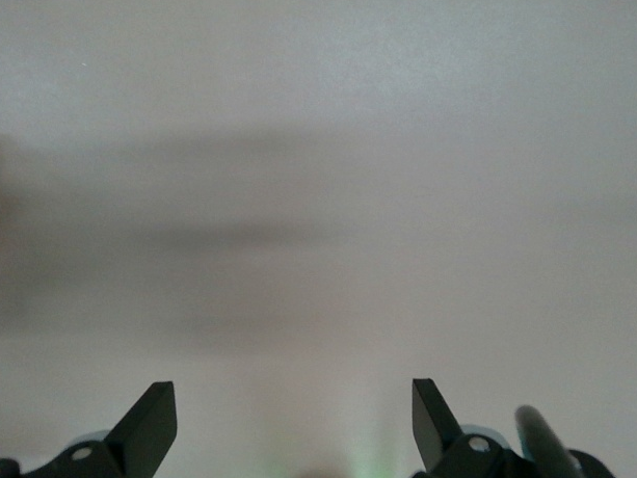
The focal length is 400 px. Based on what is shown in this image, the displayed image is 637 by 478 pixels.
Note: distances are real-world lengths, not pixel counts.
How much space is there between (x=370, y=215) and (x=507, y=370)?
12.67 inches

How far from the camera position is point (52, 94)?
0.476m

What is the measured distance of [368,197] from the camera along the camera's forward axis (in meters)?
0.511

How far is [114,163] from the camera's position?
1.648 feet

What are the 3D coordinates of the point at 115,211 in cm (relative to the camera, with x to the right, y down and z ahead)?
(-26.4, -3.6, 52.3)

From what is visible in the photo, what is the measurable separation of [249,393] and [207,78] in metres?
0.449

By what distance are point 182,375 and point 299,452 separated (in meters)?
0.231

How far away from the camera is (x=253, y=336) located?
0.581m

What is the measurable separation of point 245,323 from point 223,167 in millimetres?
222

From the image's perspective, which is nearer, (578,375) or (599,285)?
(599,285)

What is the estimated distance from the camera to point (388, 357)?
0.590 metres

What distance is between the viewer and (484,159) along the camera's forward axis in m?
0.493

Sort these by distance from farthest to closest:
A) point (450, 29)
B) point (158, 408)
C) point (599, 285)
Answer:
point (599, 285), point (450, 29), point (158, 408)

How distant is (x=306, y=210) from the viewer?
1.698 feet

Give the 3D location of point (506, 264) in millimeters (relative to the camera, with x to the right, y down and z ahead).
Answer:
(253, 34, 538)

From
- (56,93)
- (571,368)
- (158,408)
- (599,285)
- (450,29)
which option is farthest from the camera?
(571,368)

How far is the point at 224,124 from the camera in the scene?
0.484 m

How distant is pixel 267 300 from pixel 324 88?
28.8 cm

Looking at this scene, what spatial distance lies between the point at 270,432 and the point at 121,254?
14.19 inches

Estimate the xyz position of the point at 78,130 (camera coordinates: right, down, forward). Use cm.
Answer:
(-29.4, -13.3, 48.9)

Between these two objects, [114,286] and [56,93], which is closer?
[56,93]

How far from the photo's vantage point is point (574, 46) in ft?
1.473

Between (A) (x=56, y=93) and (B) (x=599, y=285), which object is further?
(B) (x=599, y=285)
